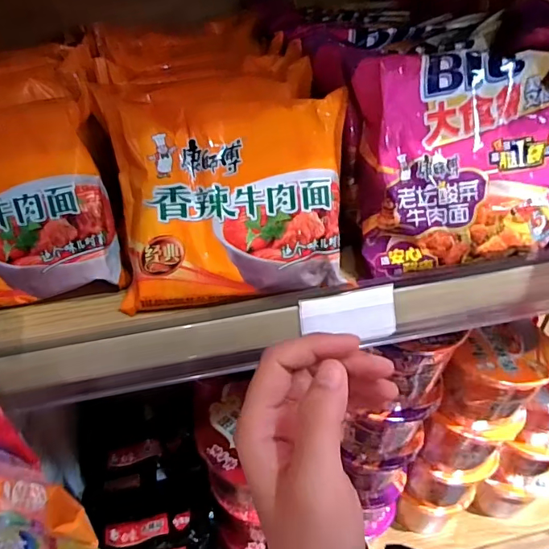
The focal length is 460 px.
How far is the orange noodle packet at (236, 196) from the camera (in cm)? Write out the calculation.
Endpoints: (96, 96), (348, 96)
Actual size ≈ 17.9 cm
Apparent size = 348 − 96 = 252 px
Depth = focal length × actual size / apparent size = 460 × 17.9 / 252 = 32.7 cm
